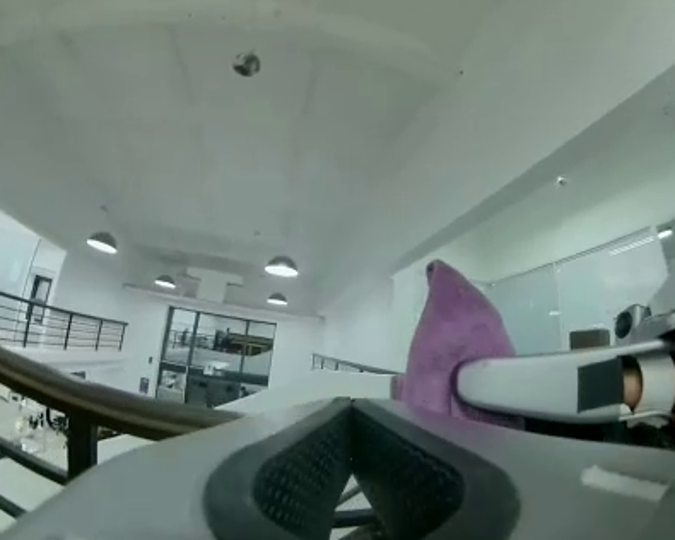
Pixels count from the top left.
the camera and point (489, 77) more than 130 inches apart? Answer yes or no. No
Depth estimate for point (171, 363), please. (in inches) 268.9 inches
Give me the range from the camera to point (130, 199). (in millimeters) 4339 millimeters
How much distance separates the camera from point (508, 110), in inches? 52.7 inches
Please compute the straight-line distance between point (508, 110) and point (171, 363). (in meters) 9.061 meters
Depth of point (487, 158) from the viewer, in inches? 60.0 inches
